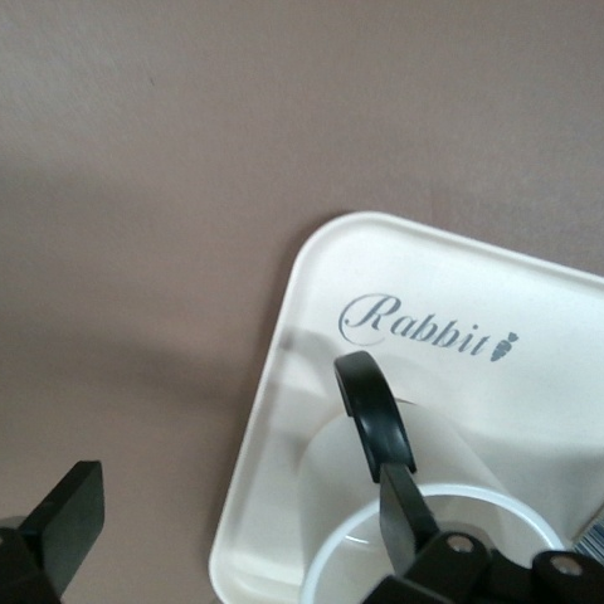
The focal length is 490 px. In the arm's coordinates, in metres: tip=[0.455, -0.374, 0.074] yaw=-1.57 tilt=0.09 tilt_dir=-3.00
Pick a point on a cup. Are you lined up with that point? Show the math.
Cup: at (462, 471)
Spot straight below the gripper: (248, 410)
Error right in the picture ≈ 0.078 m
Error up in the picture ≈ 0.002 m
Picture right, in the arm's axes = (cos(yaw), sin(yaw)) = (cos(-1.57), sin(-1.57)) = (0.001, -1.000)
Picture up, in the arm's axes = (-sin(yaw), cos(yaw)) = (1.000, 0.001)
Move = error right * picture right + error up * picture up = 0.078 * (0.001, -1.000) + 0.002 * (1.000, 0.001) = (0.002, -0.078) m
New position = tip + move = (0.455, -0.374) + (0.002, -0.078) = (0.457, -0.452) m
Length of the move = sqrt(0.002^2 + (-0.078)^2) = 0.078 m
Lined up (within 0.02 m)? 0.078 >= 0.02, so no
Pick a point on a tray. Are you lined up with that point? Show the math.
Tray: at (542, 357)
Spot straight below the gripper: (248, 410)
Error right in the picture ≈ 0.144 m
Error up in the picture ≈ 0.022 m
Picture right, in the arm's axes = (cos(yaw), sin(yaw)) = (cos(-1.57), sin(-1.57)) = (0.001, -1.000)
Picture up, in the arm's axes = (-sin(yaw), cos(yaw)) = (1.000, 0.001)
Move = error right * picture right + error up * picture up = 0.144 * (0.001, -1.000) + 0.022 * (1.000, 0.001) = (0.022, -0.144) m
New position = tip + move = (0.455, -0.374) + (0.022, -0.144) = (0.477, -0.518) m
Length of the move = sqrt(0.022^2 + (-0.144)^2) = 0.146 m
Lined up (within 0.02 m)? 0.146 >= 0.02, so no
